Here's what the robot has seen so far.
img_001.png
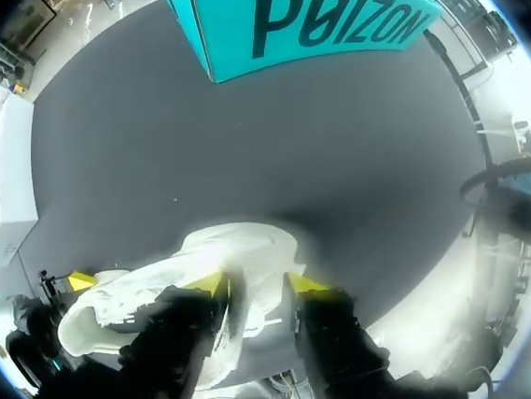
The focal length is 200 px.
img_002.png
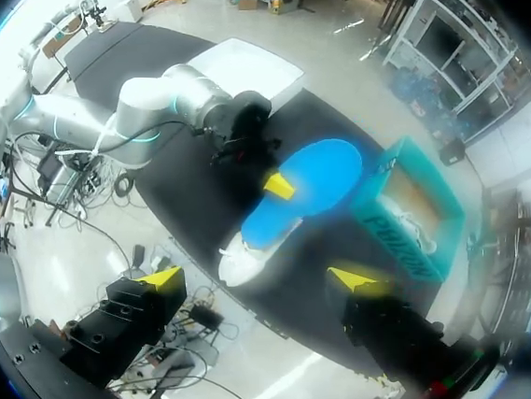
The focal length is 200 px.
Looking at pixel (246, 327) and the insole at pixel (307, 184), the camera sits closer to the insole at pixel (307, 184).
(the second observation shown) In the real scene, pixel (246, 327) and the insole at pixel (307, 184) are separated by 116 centimeters, point to point.
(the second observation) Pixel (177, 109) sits 33 centimeters from the camera.
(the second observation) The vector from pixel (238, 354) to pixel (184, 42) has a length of 193 centimeters.
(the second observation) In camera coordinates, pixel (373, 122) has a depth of 159 centimeters.
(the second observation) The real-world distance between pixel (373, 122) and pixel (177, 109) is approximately 184 centimeters.
